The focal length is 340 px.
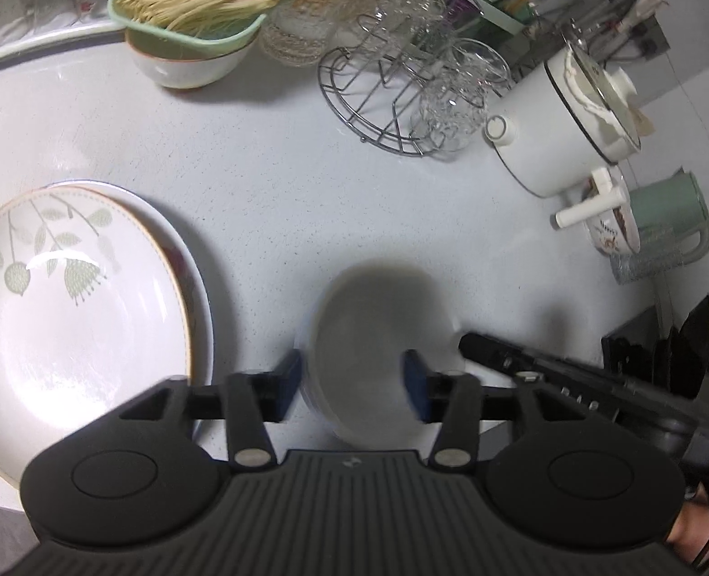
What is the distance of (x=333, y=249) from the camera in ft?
0.879

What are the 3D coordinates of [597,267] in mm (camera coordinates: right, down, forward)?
(433, -34, 490)

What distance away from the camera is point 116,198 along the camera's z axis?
16.8cm

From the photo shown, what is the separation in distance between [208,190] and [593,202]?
440mm

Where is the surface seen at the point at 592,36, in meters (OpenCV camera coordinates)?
(0.382, -0.398, 0.320)

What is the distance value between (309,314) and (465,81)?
0.774 ft

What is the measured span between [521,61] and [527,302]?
47.5 cm

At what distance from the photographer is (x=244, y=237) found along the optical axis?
237mm

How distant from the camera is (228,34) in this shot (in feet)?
0.565

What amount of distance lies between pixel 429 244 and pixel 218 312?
7.77 inches

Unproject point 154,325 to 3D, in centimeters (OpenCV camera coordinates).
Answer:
(-11.9, 2.3, 17.7)

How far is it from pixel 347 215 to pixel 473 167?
19.7 cm

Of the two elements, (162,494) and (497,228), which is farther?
(497,228)

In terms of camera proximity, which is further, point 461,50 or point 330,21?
point 330,21

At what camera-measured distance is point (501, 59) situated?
0.225 metres

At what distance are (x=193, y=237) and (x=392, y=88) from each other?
11.22 inches

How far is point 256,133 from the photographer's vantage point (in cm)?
26.1

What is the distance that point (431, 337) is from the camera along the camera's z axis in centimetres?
20.3

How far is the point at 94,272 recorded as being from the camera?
167mm

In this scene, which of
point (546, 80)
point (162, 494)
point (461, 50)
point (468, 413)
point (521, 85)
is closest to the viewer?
point (162, 494)

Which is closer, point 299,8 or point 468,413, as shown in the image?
point 468,413

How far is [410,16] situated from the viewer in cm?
25.1

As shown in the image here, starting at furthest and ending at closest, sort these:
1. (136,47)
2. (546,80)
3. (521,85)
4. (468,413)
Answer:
(521,85), (546,80), (136,47), (468,413)
